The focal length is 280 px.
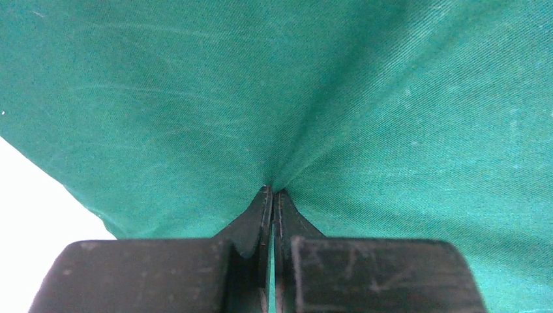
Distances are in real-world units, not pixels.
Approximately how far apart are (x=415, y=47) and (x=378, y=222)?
0.085m

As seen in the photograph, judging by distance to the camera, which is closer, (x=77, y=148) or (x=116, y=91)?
(x=116, y=91)

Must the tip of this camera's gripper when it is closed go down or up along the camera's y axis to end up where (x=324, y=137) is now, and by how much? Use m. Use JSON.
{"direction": "up", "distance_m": 0.026}

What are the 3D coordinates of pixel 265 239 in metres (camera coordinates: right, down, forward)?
(-0.003, 0.022, 0.078)

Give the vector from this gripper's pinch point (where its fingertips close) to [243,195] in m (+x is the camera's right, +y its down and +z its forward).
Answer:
(-0.015, 0.002, 0.000)

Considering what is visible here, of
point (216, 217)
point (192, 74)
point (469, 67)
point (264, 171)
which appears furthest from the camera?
point (216, 217)

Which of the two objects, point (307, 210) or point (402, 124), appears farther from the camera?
point (307, 210)

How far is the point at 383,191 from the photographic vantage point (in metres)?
0.127

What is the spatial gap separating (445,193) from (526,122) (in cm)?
4.0

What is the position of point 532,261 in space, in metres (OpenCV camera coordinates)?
(0.122, 0.049, 0.133)

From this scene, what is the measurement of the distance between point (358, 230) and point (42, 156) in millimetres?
180

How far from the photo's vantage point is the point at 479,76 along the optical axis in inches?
3.75

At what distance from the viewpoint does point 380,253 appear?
1.28 inches

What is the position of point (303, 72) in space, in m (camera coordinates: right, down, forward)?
(0.010, -0.033, 0.107)

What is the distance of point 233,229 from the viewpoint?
8.8 centimetres

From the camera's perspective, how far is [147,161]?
149 millimetres

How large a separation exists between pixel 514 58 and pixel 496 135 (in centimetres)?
2.9

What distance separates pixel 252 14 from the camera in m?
0.097

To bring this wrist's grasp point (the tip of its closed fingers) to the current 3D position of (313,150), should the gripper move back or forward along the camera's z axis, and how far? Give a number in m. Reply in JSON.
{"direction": "back", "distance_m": 0.028}

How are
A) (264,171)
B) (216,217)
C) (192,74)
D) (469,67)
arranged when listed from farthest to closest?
(216,217), (264,171), (192,74), (469,67)

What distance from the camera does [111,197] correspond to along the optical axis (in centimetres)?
17.1

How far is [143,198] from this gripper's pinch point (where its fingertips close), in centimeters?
7.9

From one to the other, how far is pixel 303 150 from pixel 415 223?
0.068 m

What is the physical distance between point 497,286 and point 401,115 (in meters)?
0.120

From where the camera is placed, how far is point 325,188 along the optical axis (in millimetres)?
132

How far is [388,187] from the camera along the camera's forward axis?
0.125m

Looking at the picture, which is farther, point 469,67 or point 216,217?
point 216,217
